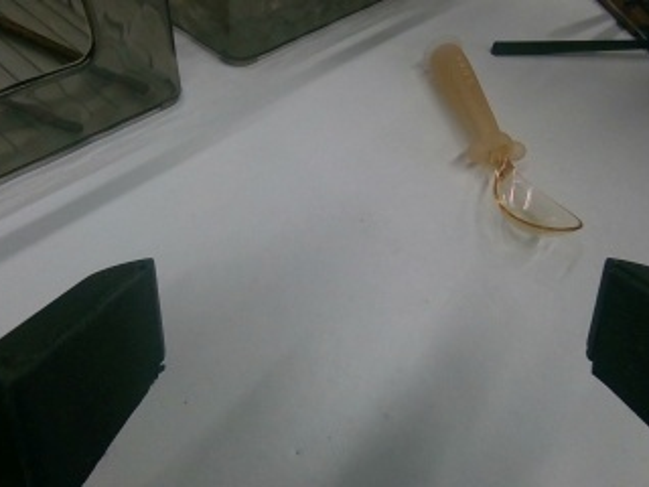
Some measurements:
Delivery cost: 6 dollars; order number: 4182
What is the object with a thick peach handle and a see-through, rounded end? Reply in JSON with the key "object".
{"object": "spoon"}
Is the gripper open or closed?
The gripper is open.
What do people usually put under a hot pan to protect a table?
A trivet or heatproof mat
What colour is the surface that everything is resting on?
White or light grey
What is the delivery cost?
6 dollars
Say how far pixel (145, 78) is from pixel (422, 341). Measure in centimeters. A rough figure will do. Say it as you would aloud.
Fifteen centimetres.
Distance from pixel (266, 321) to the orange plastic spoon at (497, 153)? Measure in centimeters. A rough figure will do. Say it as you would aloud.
Thirteen centimetres.
